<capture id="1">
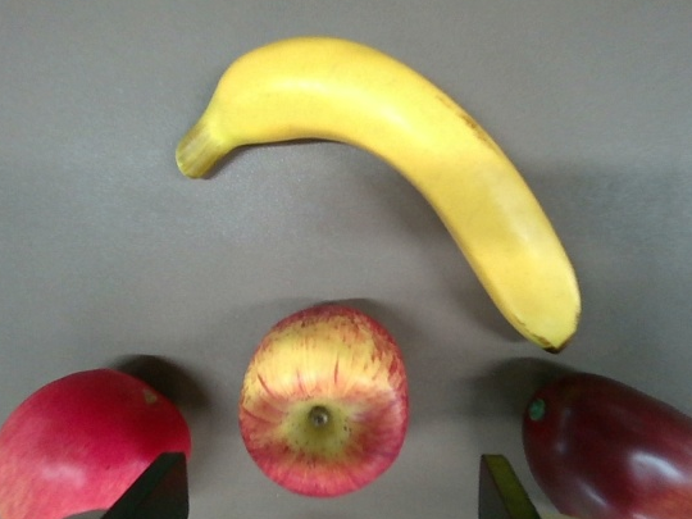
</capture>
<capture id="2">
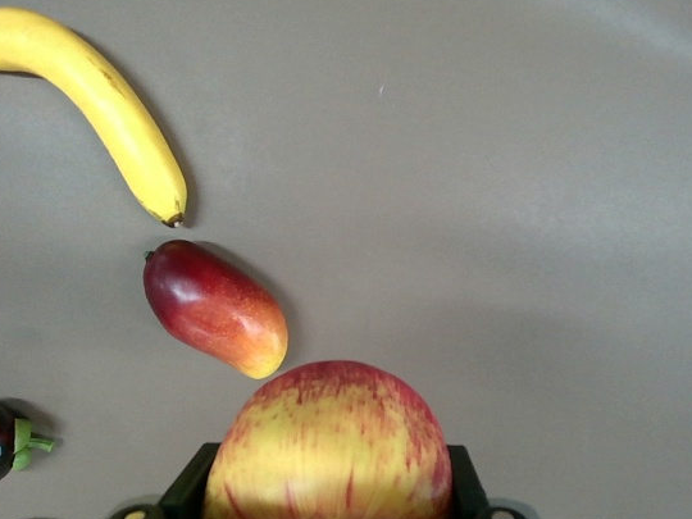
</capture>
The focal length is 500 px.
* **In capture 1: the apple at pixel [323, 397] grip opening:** 64 mm
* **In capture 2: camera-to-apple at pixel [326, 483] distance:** 113 mm
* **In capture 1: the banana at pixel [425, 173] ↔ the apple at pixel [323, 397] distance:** 94 mm
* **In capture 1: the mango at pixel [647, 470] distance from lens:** 192 mm
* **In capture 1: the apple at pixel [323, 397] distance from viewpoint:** 183 mm
